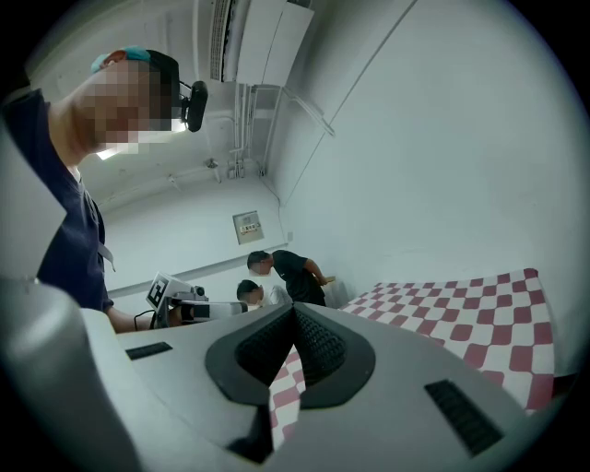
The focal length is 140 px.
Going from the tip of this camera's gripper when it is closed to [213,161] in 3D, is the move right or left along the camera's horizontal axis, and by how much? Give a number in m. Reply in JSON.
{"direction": "left", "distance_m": 1.202}

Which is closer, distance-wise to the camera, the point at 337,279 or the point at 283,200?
the point at 337,279

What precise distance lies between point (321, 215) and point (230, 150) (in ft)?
5.817

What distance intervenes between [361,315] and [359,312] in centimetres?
5.5

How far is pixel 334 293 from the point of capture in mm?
1693

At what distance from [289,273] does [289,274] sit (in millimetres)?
10

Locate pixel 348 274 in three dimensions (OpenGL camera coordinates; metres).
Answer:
(0.552, -0.407, -1.331)

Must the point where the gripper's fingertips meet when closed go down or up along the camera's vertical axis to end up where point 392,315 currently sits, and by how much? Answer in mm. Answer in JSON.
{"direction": "down", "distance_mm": 335}

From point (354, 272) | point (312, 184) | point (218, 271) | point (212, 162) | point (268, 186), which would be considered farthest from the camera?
point (268, 186)

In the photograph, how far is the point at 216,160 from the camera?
5.953 feet

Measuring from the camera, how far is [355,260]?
1.203m

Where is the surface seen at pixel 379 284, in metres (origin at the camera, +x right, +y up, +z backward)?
(0.664, -0.394, -0.958)

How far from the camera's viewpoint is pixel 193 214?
217.8cm

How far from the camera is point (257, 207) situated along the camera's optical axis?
2598mm

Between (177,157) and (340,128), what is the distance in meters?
2.423

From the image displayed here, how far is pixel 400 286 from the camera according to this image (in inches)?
30.03

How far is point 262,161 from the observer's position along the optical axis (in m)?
2.471

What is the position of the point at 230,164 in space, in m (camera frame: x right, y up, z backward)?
(-1.139, 1.250, -2.219)

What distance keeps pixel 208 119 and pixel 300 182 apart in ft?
4.979

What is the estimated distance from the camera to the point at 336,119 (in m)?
0.920

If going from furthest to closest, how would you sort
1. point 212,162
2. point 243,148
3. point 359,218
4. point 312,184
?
point 243,148, point 212,162, point 312,184, point 359,218

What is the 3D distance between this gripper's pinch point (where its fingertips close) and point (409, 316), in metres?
0.692

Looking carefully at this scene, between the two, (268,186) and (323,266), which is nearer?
(323,266)

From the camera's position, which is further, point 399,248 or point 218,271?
point 218,271

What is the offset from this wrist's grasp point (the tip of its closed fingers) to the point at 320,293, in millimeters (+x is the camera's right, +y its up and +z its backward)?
(244, -493, -1103)

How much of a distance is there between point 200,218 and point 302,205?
1.835 metres

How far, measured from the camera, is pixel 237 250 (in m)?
2.314
